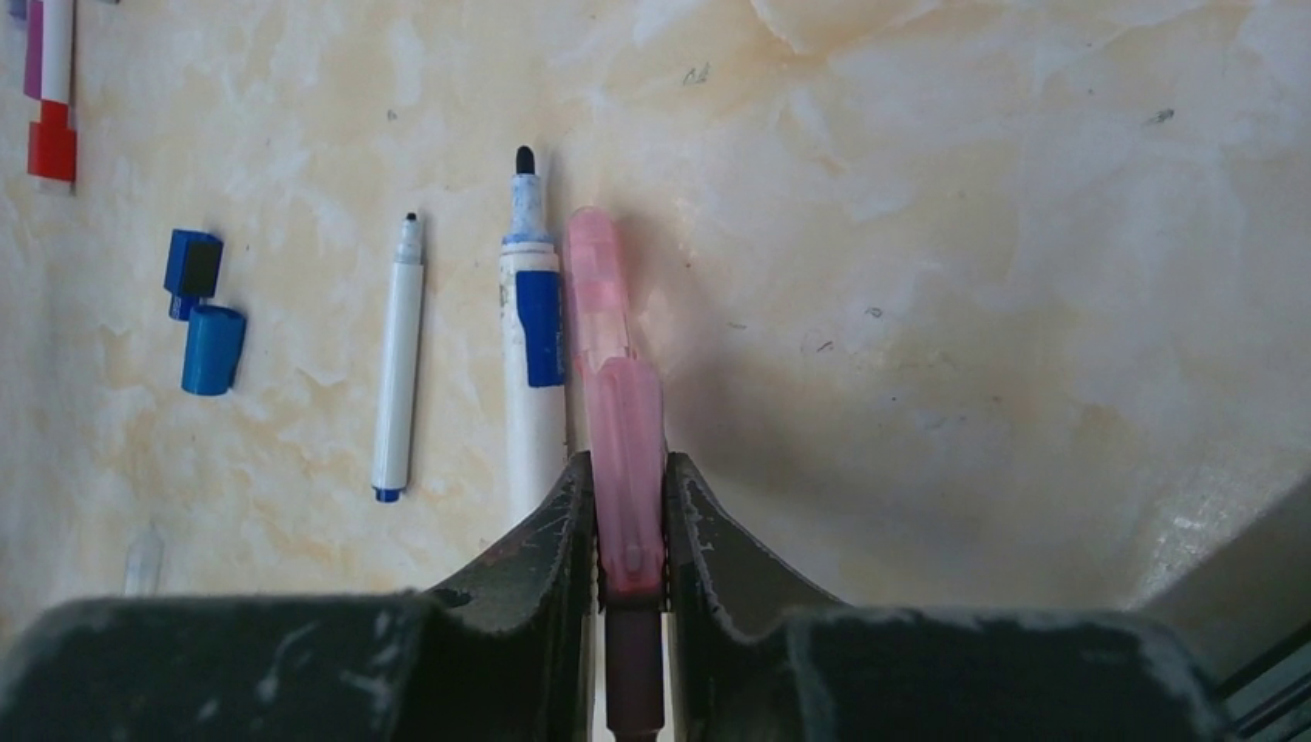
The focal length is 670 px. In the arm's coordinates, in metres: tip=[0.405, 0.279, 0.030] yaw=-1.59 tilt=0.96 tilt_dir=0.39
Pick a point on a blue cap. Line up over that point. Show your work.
Blue cap: at (215, 325)
Spot straight below the gripper: (661, 461)
Gap right in the picture ≈ -0.176 m
Gap up in the picture ≈ 0.037 m
Picture right, in the arm's axes = (cos(yaw), sin(yaw)) = (cos(-1.59), sin(-1.59)) = (-0.019, -1.000)
Picture up, in the arm's axes = (-sin(yaw), cos(yaw)) = (1.000, -0.019)
Move = gap right × picture right + gap up × picture up = -0.176 × (-0.019, -1.000) + 0.037 × (1.000, -0.019) = (0.040, 0.175) m
Target = tip + move = (0.405, 0.279) + (0.040, 0.175) = (0.445, 0.454) m
Length of the move = √(0.040² + 0.175²) = 0.180 m
Lined up before the move (within 0.02 m)? 0.180 ≥ 0.02, so no
